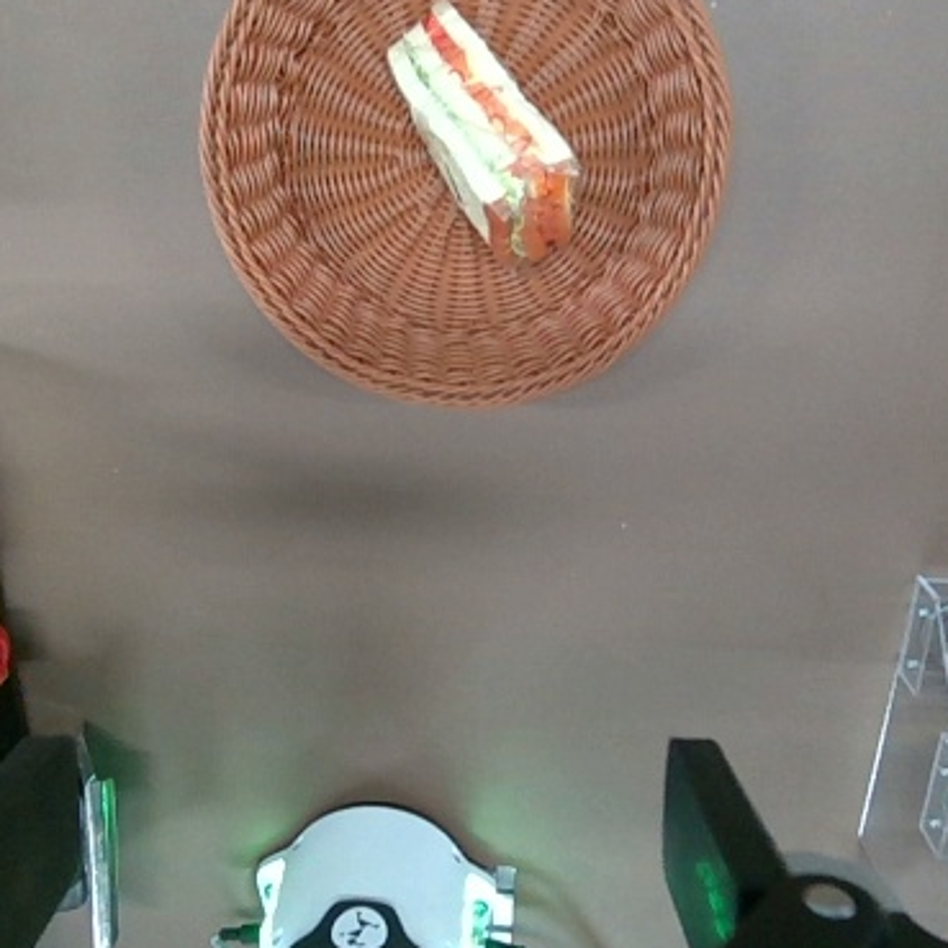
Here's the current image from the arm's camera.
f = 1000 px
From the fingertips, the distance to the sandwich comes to 370 mm.
